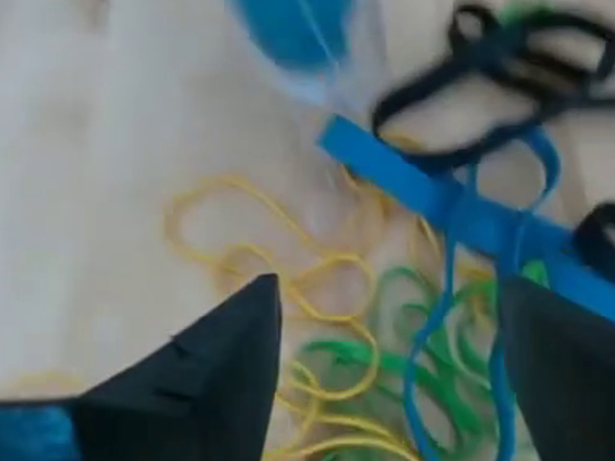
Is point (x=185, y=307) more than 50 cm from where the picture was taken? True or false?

False.

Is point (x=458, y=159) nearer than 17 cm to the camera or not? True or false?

False.

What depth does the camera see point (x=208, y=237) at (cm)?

About 22.3 cm.

